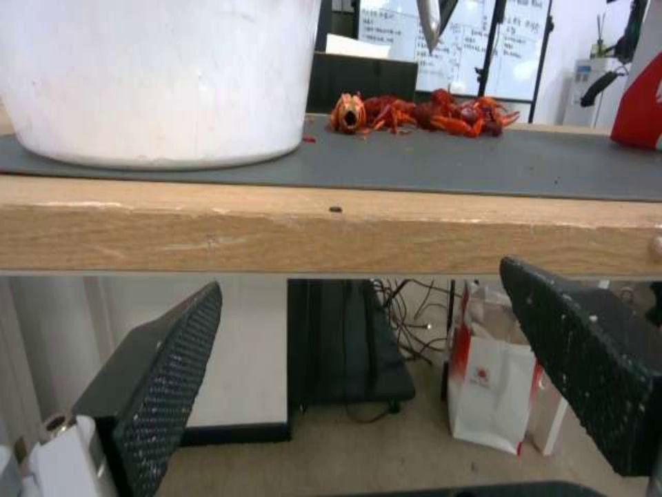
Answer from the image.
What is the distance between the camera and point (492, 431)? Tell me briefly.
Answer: Along the camera's viewing axis, point (492, 431) is 105.6 centimeters out.
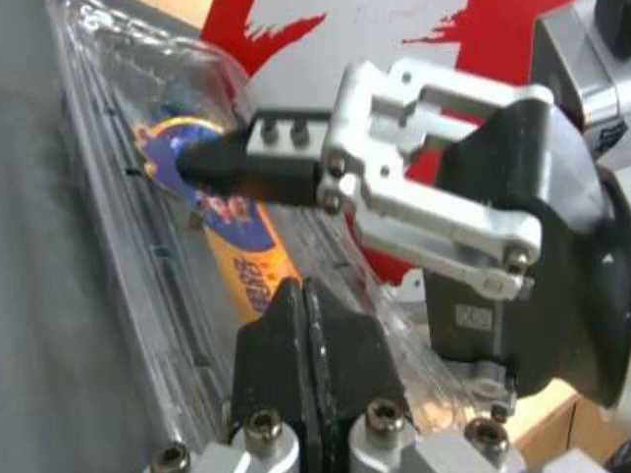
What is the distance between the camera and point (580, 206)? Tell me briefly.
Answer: Along the camera's viewing axis, point (580, 206) is 11.8 centimeters out.
